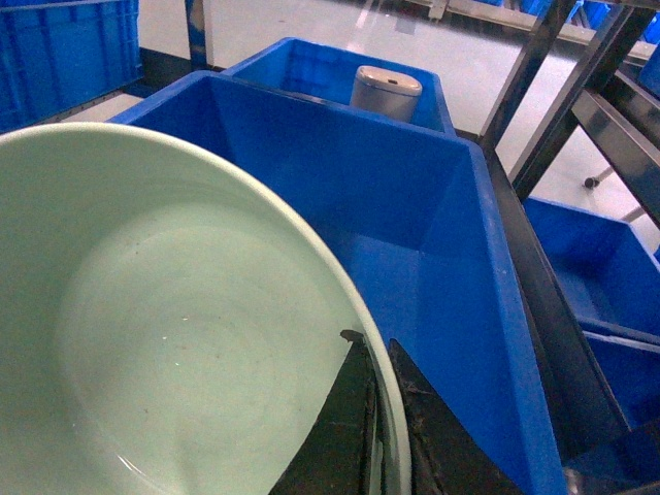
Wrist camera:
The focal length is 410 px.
[request] Which is nearer to us in this shot, the grey cylinder at [386, 93] or the spot at [365, 406]?
A. the spot at [365, 406]
B. the grey cylinder at [386, 93]
[reply] A. the spot at [365, 406]
[request] Figure out whether the spot at [338, 440] or the spot at [104, 86] is nearer the camera.
A. the spot at [338, 440]
B. the spot at [104, 86]
[reply] A. the spot at [338, 440]
[request] is the spot at [27, 136] more distant from the lens than the spot at [71, 71]
A. Yes
B. No
[reply] B. No
[request] Depth reading at the spot at [310, 442]?
A. 4.0 inches
B. 2.6 inches
[reply] B. 2.6 inches
[request] What distance is the spot at [95, 422] from the camera at?
A. 4.6 inches
B. 2.4 inches
[reply] A. 4.6 inches
